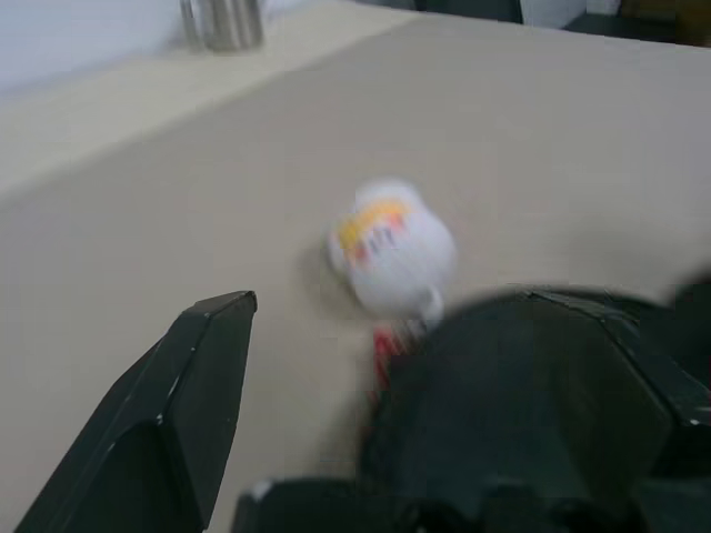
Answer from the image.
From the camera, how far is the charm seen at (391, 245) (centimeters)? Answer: That's 21.0cm.
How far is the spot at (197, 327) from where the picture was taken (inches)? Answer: The depth is 2.9in.
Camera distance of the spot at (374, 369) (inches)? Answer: Roughly 7.9in.
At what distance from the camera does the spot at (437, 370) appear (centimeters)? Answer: Its depth is about 18.2cm.
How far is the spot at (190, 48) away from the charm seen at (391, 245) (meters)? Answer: Roughly 0.588m in a straight line.
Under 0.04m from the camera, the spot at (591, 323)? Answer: nope
